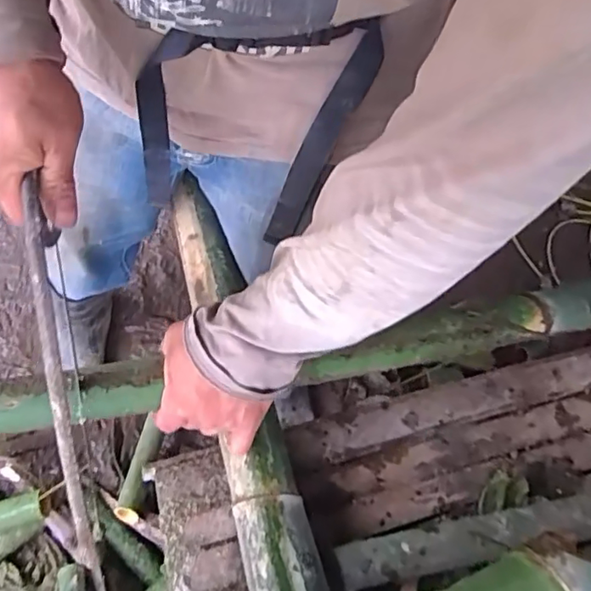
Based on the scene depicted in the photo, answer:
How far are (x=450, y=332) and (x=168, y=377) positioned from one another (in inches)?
10.73

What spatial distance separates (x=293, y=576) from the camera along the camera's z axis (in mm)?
482

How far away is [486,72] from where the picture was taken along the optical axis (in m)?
0.227

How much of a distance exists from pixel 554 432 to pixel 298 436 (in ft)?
0.878

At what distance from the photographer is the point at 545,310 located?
60.5 cm

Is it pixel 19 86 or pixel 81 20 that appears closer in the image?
pixel 19 86

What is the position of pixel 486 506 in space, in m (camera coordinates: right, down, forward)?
(0.174, 0.193, 0.602)

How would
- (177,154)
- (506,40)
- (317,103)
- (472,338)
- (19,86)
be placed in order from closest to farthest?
(506,40) → (19,86) → (317,103) → (177,154) → (472,338)

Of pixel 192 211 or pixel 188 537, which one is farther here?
pixel 192 211

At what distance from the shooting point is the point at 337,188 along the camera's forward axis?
14.52 inches

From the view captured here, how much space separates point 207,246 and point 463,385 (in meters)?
0.312

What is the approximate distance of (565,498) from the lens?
2.003 ft

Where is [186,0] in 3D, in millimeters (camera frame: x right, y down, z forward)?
(-59, -160, 281)

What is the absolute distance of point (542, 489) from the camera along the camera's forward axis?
0.627 m

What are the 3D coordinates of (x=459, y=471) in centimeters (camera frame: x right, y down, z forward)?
(15.4, 16.6, 61.3)

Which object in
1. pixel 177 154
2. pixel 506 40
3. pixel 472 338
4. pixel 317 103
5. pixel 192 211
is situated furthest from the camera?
pixel 192 211

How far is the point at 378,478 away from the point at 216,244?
0.285m

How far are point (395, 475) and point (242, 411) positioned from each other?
19.2 cm

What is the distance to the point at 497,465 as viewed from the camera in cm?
62.5

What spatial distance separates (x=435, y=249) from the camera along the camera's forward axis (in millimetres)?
325

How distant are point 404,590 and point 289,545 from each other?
13.0 cm

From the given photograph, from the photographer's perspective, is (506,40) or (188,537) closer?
(506,40)

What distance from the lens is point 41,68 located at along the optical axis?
312mm
